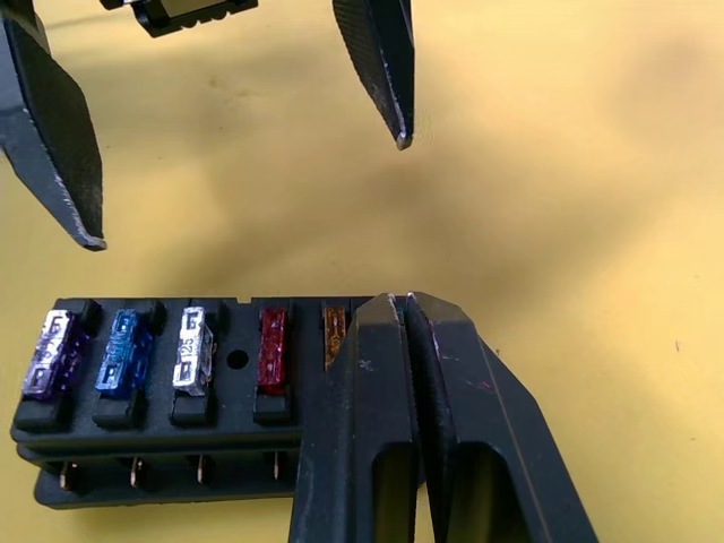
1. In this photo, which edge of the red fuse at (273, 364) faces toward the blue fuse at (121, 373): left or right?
left
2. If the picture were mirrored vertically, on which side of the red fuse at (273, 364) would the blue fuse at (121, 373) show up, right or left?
left
